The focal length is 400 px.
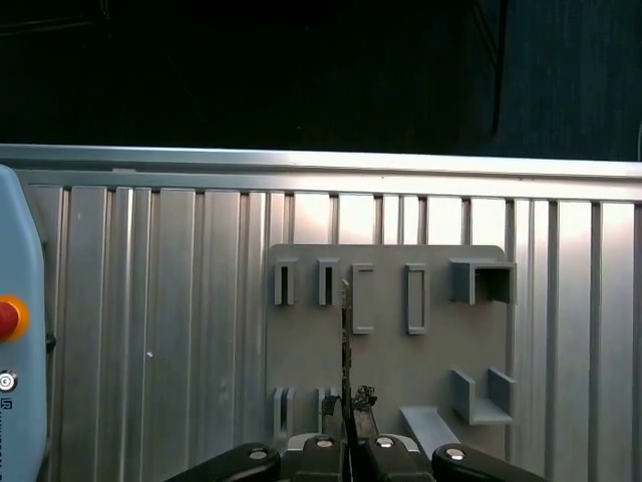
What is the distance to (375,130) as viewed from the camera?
117.2cm

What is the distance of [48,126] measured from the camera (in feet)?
3.83

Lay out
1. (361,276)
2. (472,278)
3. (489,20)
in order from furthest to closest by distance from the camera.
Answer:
(489,20), (361,276), (472,278)

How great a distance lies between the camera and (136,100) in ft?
3.85

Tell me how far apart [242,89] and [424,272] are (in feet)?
3.35

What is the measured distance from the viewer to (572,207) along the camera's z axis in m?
0.36

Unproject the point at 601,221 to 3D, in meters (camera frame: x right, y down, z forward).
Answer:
(0.258, -0.023, 0.359)

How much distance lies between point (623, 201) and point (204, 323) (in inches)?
15.58

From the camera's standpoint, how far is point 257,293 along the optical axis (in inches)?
13.82

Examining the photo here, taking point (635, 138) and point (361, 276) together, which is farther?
point (635, 138)

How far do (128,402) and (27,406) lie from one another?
0.242 ft

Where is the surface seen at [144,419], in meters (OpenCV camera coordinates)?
(-0.154, 0.153, 0.348)

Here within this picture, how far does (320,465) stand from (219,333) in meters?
0.27

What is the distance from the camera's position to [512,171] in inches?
14.06

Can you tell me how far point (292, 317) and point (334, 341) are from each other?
42mm

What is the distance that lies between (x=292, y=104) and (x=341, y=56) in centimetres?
20.8

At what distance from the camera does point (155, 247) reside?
0.35 m

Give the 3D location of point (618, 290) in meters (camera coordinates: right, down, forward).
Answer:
(0.271, 0.040, 0.357)

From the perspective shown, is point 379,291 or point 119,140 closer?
point 379,291

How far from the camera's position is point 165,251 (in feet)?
1.15

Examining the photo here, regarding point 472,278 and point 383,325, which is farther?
point 383,325

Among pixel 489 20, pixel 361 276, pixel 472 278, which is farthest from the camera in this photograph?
pixel 489 20

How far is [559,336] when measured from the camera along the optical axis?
0.35m
